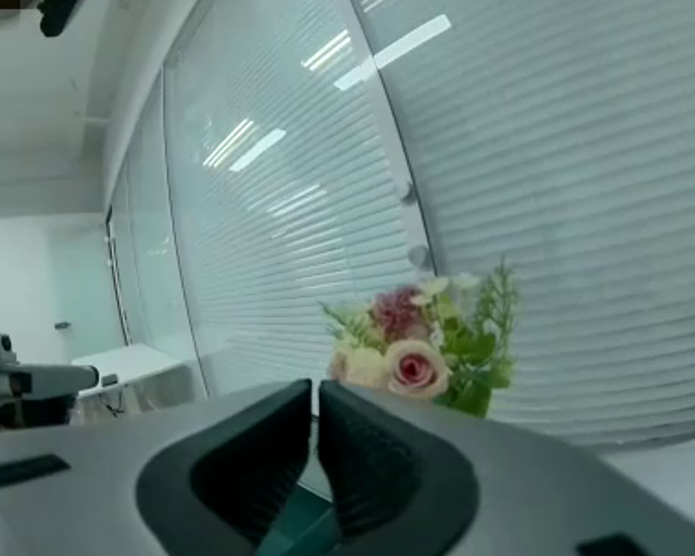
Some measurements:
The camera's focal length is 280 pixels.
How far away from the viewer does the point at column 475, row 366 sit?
20.1 cm
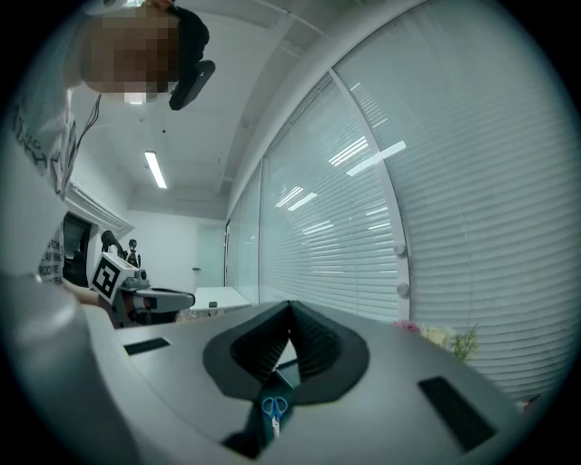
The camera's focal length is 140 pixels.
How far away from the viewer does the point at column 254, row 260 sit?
130.1 cm
